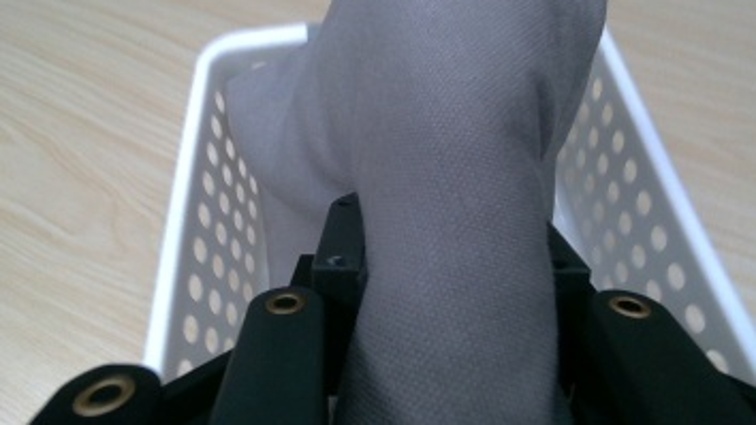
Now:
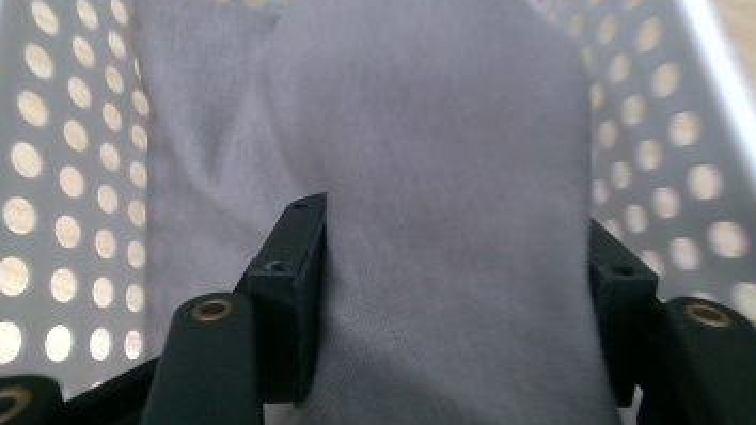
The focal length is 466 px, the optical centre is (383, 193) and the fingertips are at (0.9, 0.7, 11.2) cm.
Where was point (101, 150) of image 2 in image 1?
[232, 244]
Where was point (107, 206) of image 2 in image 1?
[233, 284]
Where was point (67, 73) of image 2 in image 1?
[220, 192]
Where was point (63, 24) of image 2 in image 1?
[220, 158]
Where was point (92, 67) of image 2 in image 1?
[232, 186]
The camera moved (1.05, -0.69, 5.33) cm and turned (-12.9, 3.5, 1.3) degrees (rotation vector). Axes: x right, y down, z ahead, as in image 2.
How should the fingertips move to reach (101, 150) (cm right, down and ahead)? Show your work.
In image 1: (232, 244)
Lens distortion: small
Without the rotation = (232, 244) rotated by (12.9, -3.5, -1.3) degrees = (200, 142)
Parallax in x = 200 - 101 = 99 px
Pixels from centre = 200 - 383 = -183 px
Depth = (focal length * move right - pixels from centre * move ahead) / parallax = (466 * 1.05 - (-183) * 5.33) / 99 = (489.3 - (-975.39)) / 99 = 1464.69 / 99 = 14.8 cm
Right of the camera = (x - centre x) * depth / focal length = (101 - 383) * 14.8 / 466 = -9.0 cm
Down from the camera = (y - centre y) * depth / focal length = (150 - 193) * 14.8 / 466 = -1.4 cm
Offset = (right, down, depth) - fingertips = (-9.0, -1.4, 14.8) - (0.9, 0.7, 11.2) = (-9.9, -2.1, 3.6) cm
Between the fingers? no
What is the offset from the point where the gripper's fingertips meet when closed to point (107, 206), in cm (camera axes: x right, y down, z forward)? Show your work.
In image 1: (233, 284)
Lens distortion: small
Without the rotation = (233, 284) rotated by (12.9, -3.5, -1.3) degrees = (205, 182)
Parallax in x = 205 - 107 = 98 px
Pixels from centre = 205 - 383 = -178 px
Depth = (focal length * move right - pixels from centre * move ahead) / parallax = (466 * 1.05 - (-178) * 5.33) / 98 = (489.3 - (-948.74)) / 98 = 1438.04 / 98 = 14.7 cm
Right of the camera = (x - centre x) * depth / focal length = (107 - 383) * 14.7 / 466 = -8.7 cm
Down from the camera = (y - centre y) * depth / focal length = (206 - 193) * 14.7 / 466 = 0.4 cm
Offset = (right, down, depth) - fingertips = (-8.7, 0.4, 14.7) - (0.9, 0.7, 11.2) = (-9.6, -0.3, 3.5) cm
Between the fingers? no
